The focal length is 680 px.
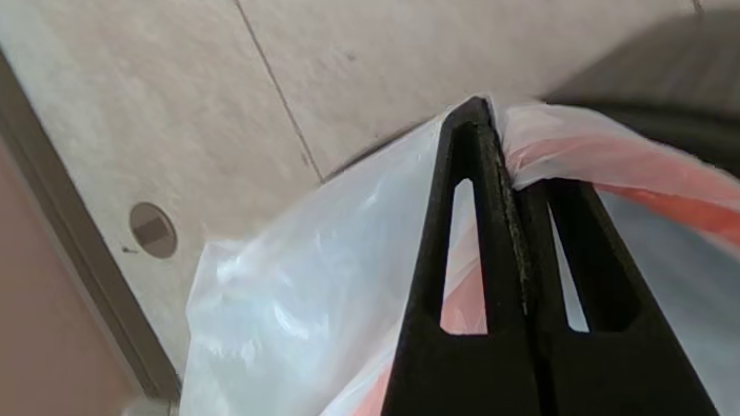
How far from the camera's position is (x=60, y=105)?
2.287ft

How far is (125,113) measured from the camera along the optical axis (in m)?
0.650

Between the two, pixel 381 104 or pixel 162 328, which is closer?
pixel 381 104

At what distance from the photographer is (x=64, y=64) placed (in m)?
0.670

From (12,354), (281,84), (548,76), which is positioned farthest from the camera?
(12,354)

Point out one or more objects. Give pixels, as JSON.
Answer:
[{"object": "edge band", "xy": [588, 153]}]

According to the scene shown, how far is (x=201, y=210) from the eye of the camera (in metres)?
0.648

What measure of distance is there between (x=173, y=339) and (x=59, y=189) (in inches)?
7.66

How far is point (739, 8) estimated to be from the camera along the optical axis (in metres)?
0.351

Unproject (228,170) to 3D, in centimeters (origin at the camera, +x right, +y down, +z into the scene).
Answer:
(-12.1, -3.4, 60.9)

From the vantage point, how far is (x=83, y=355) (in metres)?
0.736

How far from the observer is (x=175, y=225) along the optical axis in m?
0.676

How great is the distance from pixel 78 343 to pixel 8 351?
2.42 inches

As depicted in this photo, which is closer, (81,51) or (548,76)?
(548,76)

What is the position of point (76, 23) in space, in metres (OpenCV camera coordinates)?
(-0.266, -0.169, 0.639)

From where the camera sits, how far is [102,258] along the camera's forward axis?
29.54 inches

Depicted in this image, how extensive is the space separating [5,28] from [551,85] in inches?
21.81

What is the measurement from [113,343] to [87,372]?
35 mm
